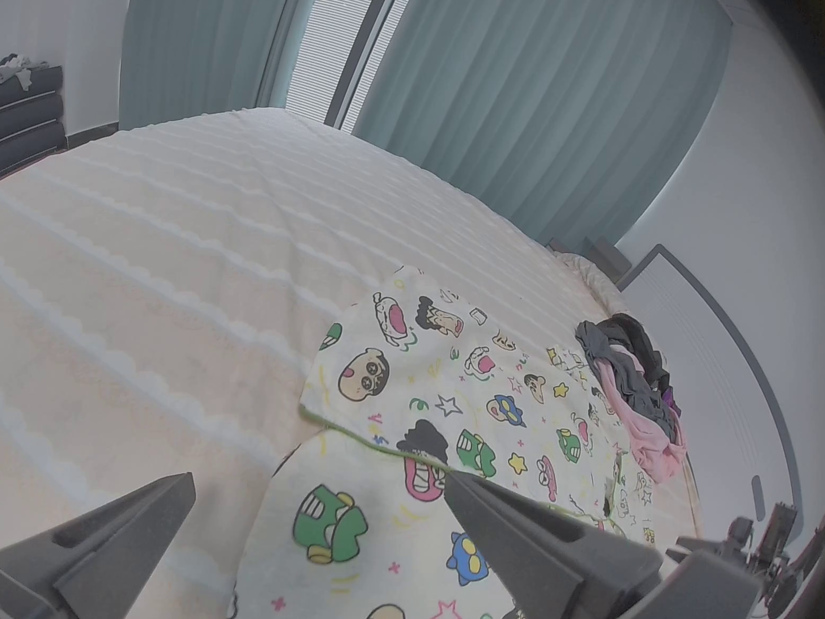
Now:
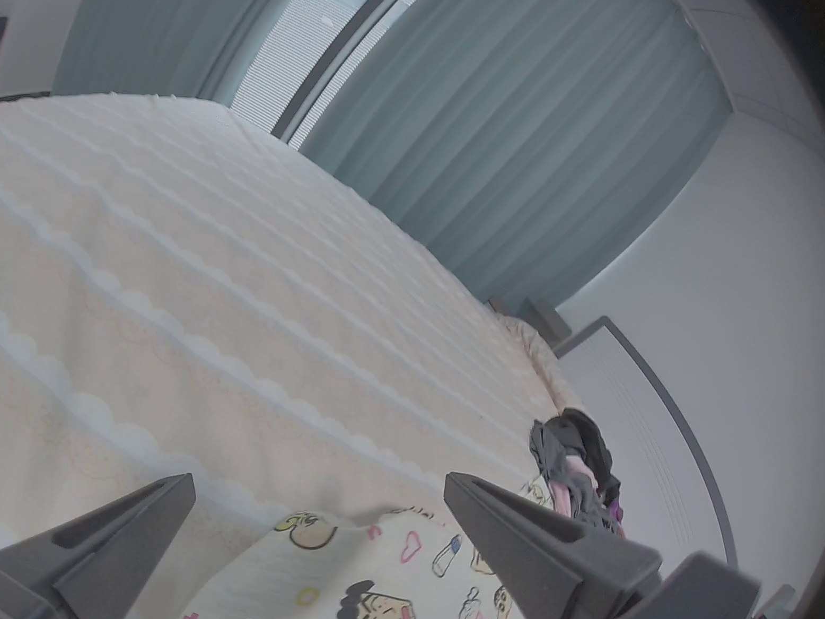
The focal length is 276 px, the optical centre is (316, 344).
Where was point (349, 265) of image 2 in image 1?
[409, 207]
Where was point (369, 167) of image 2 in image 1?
[415, 137]
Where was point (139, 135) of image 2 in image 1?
[251, 141]
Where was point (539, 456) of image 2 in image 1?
[584, 341]
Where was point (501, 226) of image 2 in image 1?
[545, 170]
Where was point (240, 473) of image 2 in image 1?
[371, 273]
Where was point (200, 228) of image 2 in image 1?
[318, 189]
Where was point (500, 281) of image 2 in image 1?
[556, 224]
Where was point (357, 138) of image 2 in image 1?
[399, 114]
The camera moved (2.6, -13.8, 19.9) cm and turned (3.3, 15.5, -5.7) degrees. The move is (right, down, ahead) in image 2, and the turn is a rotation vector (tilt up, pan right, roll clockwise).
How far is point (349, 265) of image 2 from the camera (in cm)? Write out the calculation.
In image 1: (409, 207)
Lens distortion: too large to triangulate
Depth by eye ≈ 42.3 cm
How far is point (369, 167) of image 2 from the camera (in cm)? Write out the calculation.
In image 1: (415, 137)
Lens distortion: too large to triangulate
Depth by eye ≈ 110.0 cm
